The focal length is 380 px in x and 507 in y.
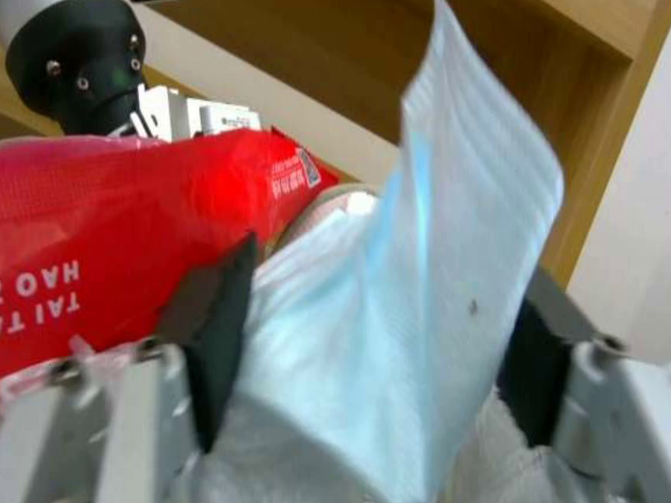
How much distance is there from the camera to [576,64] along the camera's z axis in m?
0.480

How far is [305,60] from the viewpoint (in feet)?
2.328

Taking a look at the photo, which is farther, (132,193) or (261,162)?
(261,162)

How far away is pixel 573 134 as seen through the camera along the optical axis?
1.492 ft

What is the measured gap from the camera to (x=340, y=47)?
0.707 m

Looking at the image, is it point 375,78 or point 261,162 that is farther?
point 375,78

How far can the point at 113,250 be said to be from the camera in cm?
11.7

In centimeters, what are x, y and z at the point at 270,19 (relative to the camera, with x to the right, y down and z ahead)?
(-11.8, -31.8, 69.1)

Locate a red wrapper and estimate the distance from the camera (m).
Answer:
[71, 240], 0.109 m

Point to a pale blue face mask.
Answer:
(423,277)

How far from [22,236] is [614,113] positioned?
0.503 meters

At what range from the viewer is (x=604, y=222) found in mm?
1156

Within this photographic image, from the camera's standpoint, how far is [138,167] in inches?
4.76

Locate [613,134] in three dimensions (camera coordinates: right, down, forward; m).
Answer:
(0.299, -0.095, 0.410)

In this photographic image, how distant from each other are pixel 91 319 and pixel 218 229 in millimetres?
48

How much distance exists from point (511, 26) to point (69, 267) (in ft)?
2.269

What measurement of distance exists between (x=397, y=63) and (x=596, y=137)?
15.20 inches

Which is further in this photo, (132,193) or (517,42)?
(517,42)

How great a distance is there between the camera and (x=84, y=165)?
11.0cm
